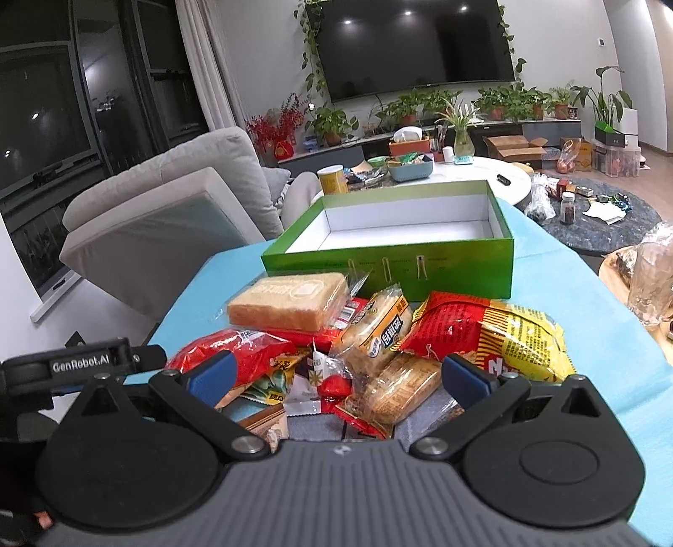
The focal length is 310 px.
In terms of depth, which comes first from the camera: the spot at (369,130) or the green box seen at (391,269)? I'd say the green box seen at (391,269).
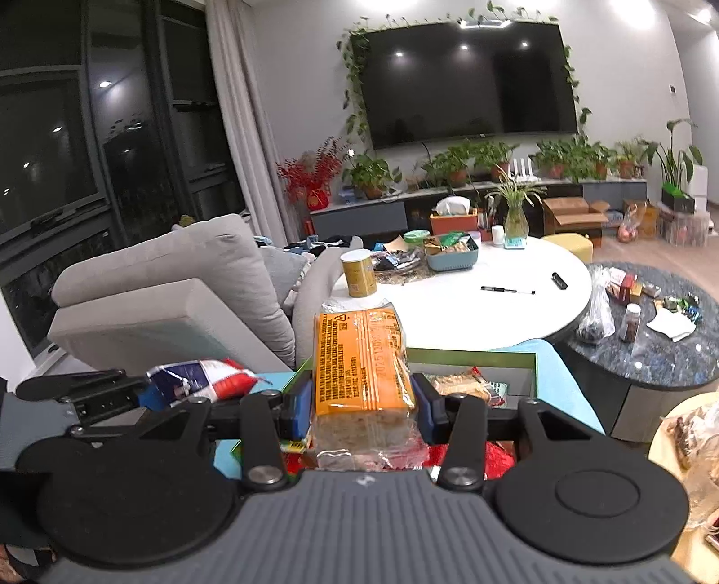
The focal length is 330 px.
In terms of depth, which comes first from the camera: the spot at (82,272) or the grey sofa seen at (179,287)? I'd say the grey sofa seen at (179,287).
